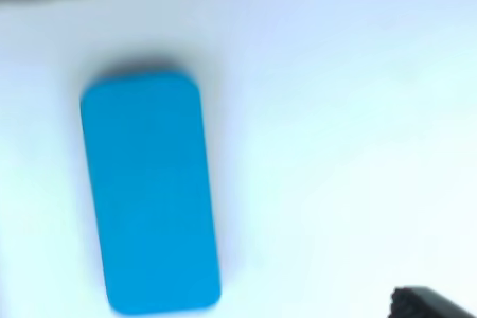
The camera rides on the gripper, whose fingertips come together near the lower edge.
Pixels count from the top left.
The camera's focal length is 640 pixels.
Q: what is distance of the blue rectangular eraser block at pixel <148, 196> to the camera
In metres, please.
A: 0.264 meters
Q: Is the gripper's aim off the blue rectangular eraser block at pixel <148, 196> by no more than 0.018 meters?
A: no
